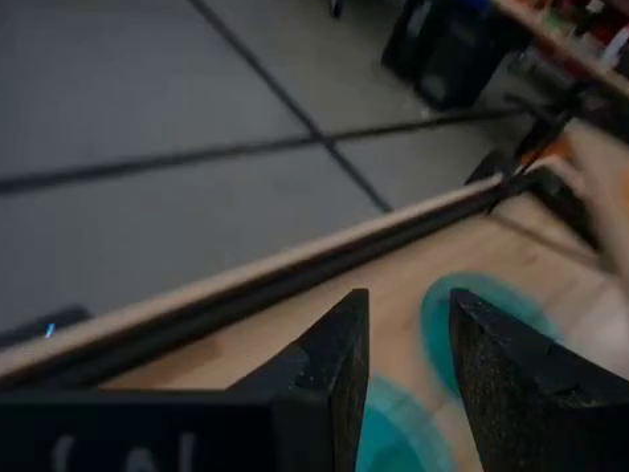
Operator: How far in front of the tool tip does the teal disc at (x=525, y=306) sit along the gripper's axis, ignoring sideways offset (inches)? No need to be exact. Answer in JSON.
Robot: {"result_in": 11}
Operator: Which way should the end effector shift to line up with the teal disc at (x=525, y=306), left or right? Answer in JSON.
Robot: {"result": "right"}
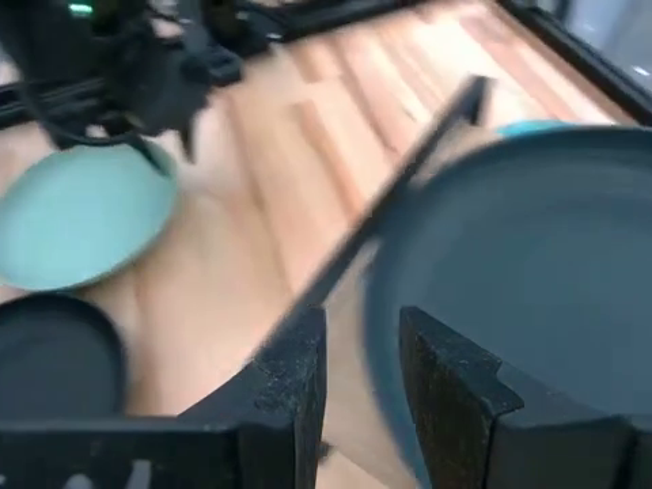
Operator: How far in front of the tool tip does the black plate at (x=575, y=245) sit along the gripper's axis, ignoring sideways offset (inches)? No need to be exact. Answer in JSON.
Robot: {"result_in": 3}
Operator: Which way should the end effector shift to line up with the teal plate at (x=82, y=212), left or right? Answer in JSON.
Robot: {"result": "left"}
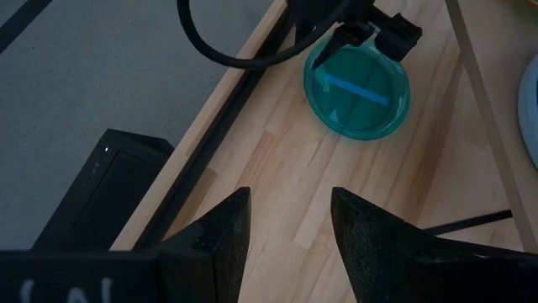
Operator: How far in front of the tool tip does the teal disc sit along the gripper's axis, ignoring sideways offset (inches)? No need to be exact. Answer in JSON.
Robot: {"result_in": 12}
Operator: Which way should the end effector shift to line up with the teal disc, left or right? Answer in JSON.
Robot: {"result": "right"}
